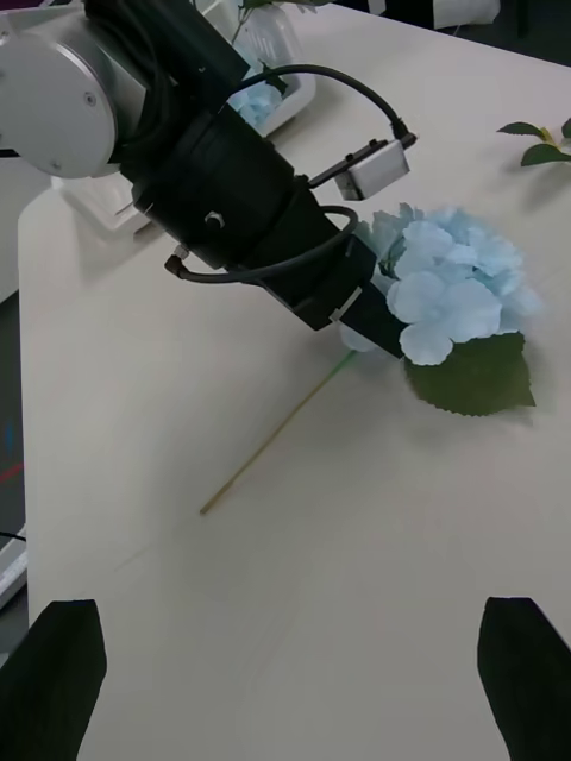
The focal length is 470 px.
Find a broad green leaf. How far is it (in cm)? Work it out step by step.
Position in the image: (496, 373)
Edge pixels: (412, 389), (527, 369)
Size in the image = sqrt((527 - 412)^2 + (389 - 369)^2) = 117 px
Real size ≈ 8.1 cm
Distance from the camera = focal length * real size / size in the image = 470 * 8.1 / 117 = 32.5 cm
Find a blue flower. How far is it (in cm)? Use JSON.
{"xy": [445, 278], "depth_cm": 28.8}
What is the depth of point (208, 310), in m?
0.52
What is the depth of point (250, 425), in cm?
41.5
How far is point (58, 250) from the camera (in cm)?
79.0
